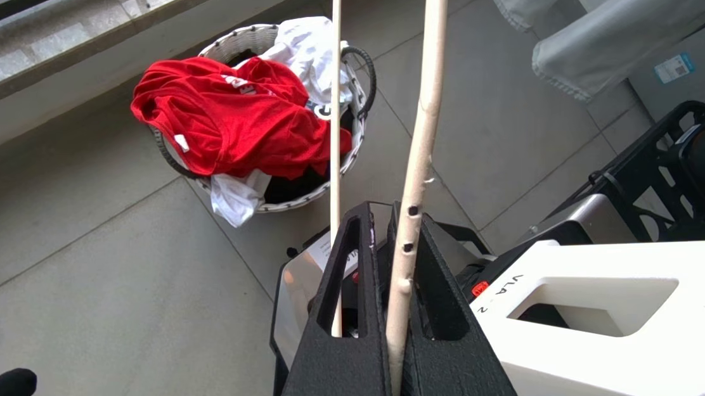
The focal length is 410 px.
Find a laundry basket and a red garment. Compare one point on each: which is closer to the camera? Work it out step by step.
Laundry basket: at (251, 38), depth: about 81.6 cm
Red garment: at (248, 127), depth: about 71.1 cm
Comparison: 71.1 < 81.6
Closer to the camera: red garment
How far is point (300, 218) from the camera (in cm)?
112.4
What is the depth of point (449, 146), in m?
1.26
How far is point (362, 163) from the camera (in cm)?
119.8
